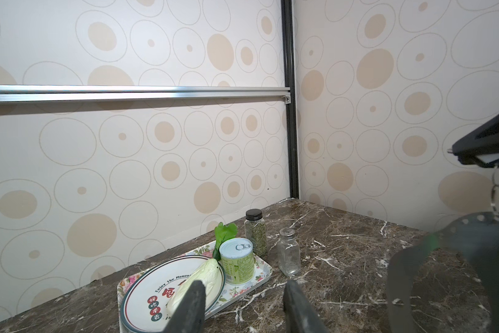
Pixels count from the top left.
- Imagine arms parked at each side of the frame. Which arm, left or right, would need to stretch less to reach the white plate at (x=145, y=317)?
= left
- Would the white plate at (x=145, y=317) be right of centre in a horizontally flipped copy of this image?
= yes
